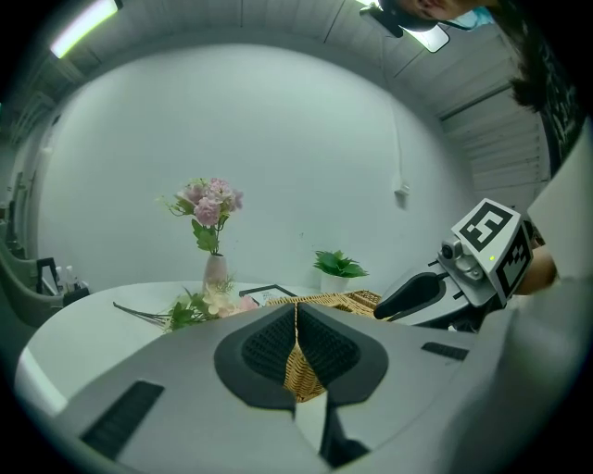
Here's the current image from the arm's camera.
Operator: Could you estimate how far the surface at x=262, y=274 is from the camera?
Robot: Around 54.3 cm
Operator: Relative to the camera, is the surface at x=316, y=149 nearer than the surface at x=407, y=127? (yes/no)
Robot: Yes
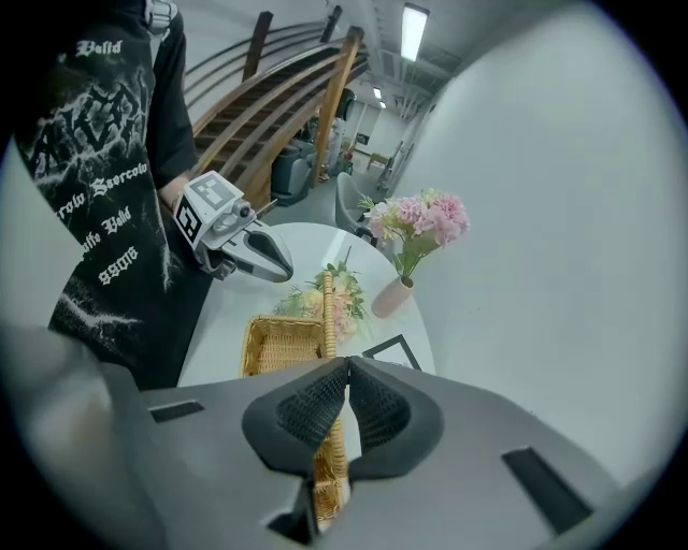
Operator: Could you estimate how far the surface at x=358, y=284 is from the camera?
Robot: Around 45.4 cm
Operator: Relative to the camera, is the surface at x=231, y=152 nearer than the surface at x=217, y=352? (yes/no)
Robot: No
